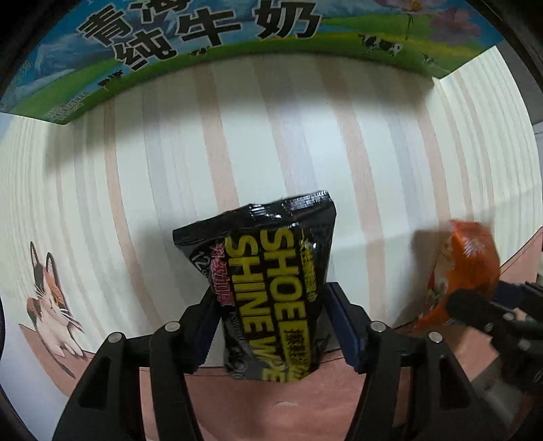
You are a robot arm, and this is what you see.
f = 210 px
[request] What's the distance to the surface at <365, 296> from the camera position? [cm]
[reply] 12.4 cm
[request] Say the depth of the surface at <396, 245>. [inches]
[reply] 4.7 in
